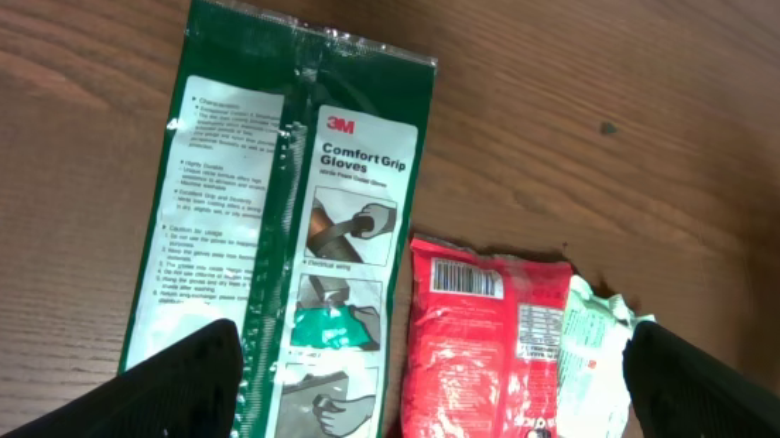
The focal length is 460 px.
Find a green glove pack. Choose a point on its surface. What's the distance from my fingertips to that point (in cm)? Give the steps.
Where the fingertips would meet: at (425, 347), depth: about 9.5 cm
Green glove pack: at (300, 112), depth: about 25.4 cm
Ahead = object depth - fingertip depth = 25.4 - 9.5 = 15.9 cm
Right of the fingertips: about -7.1 cm
Down from the fingertips: about -7.4 cm
Distance = sqrt(ahead^2 + right^2 + down^2) = sqrt(15.9^2 + (-7.1)^2 + (-7.4)^2) = 18.9 cm
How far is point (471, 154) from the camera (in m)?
0.306
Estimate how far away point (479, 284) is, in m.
0.266
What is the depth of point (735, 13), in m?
0.423
